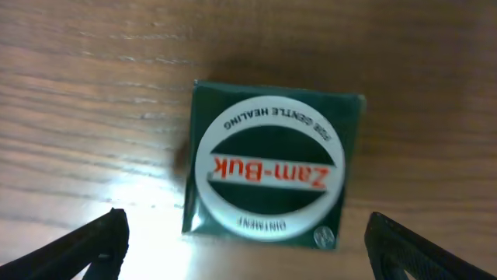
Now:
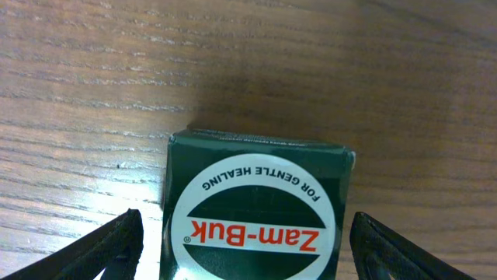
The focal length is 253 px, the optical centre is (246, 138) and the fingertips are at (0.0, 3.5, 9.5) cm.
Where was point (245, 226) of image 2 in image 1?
[261, 163]
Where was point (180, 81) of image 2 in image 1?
[200, 36]
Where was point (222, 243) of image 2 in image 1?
[241, 179]
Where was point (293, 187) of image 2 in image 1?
[306, 127]
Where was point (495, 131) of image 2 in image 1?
out of view
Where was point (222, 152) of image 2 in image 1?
[241, 95]
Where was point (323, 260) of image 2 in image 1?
[331, 197]
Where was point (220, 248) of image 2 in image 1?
[239, 184]
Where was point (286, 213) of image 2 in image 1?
[300, 151]
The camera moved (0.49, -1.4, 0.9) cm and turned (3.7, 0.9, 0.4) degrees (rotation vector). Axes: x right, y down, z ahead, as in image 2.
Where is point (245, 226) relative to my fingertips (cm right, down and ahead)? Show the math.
Match in image 1: (261, 163)
Lens distortion: small
Without the rotation = (261, 163) rotated by (-3.7, -0.9, -0.4) degrees = (257, 180)
Parallax in y = 180 - 226 = -46 px
Pixels from centre = 180 - 138 = 42 px
Depth = (focal length · move down - pixels from centre · move ahead) / parallax = (253 · (-1.4) - 42 · 0.9) / (-46) = (-354.2 - 37.8) / (-46) = -392 / (-46) = 8.5 cm
Right of the camera = (x - centre x) · depth / focal length = (245 - 246) · 8.5 / 253 = 0.0 cm
Down from the camera = (y - centre y) · depth / focal length = (226 - 138) · 8.5 / 253 = 3.0 cm
Offset = (right, down, depth) - fingertips = (0.0, 3.0, 8.5) - (0.0, 3.5, 9.5) = (0.0, -0.5, -1.0) cm
Between the fingers? yes
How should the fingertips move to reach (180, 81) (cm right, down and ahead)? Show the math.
Match in image 1: (200, 36)
Lens distortion: small
Without the rotation = (200, 36) rotated by (-3.7, -0.9, -0.4) degrees = (196, 55)
Parallax in y = 55 - 81 = -26 px
Pixels from centre = 55 - 138 = -83 px
Depth = (focal length · move down - pixels from centre · move ahead) / parallax = (253 · (-1.4) - (-83) · 0.9) / (-26) = (-354.2 - (-74.7)) / (-26) = -279.5 / (-26) = 10.8 cm
Right of the camera = (x - centre x) · depth / focal length = (180 - 246) · 10.8 / 253 = -2.8 cm
Down from the camera = (y - centre y) · depth / focal length = (81 - 138) · 10.8 / 253 = -2.4 cm
Offset = (right, down, depth) - fingertips = (-2.8, -2.4, 10.8) - (0.0, 3.5, 9.5) = (-2.8, -5.9, 1.3) cm
Between the fingers? no
